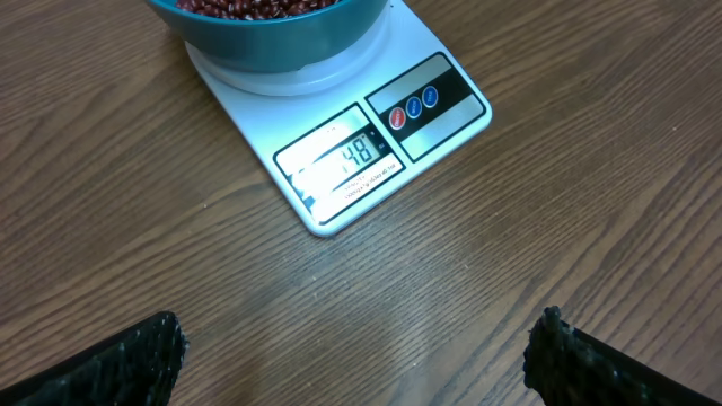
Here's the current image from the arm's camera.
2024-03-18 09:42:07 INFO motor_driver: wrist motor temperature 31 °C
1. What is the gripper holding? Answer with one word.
Nothing
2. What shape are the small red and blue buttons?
Round
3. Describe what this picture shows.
A teal bowl of dark red beans sits on a white digital scale on a brown wood-grain surface, with two black gripper fingers at the bottom of the view.
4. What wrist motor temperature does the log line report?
The log line reports a wrist motor temperature of 31 °C.
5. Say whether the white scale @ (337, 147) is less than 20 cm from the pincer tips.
yes
